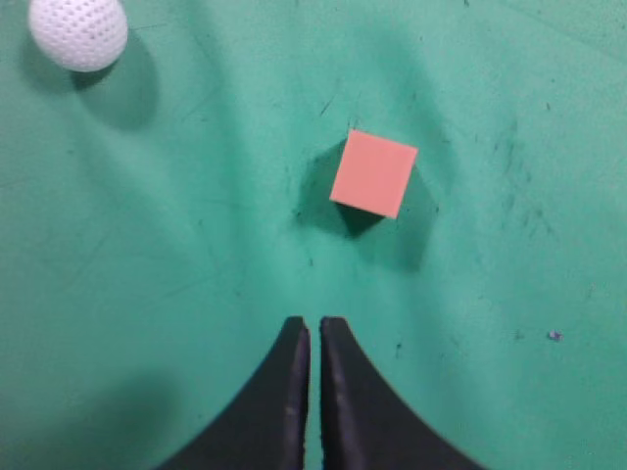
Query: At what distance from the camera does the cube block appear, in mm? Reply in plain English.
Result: Approximately 210 mm.
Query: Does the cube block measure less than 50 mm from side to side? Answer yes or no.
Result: yes
